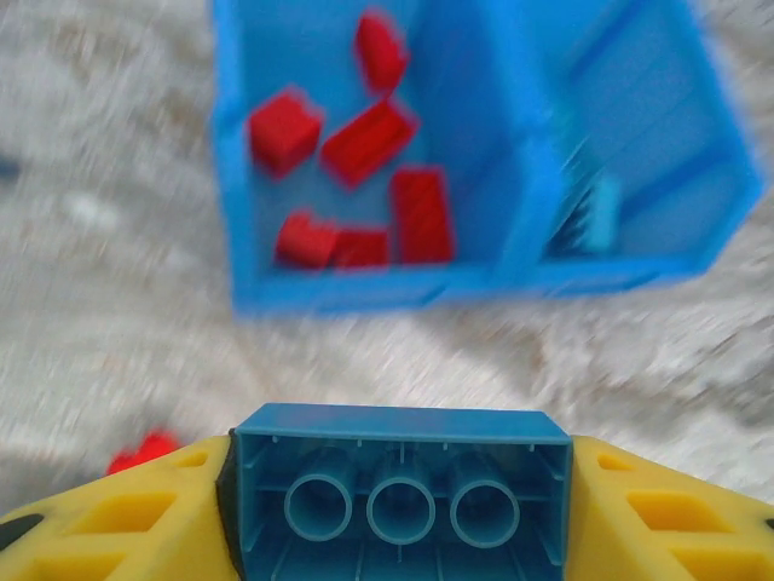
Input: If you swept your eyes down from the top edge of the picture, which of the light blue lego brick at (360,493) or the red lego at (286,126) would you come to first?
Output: the red lego
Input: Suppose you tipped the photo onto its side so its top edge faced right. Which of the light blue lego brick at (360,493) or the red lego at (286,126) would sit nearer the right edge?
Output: the red lego
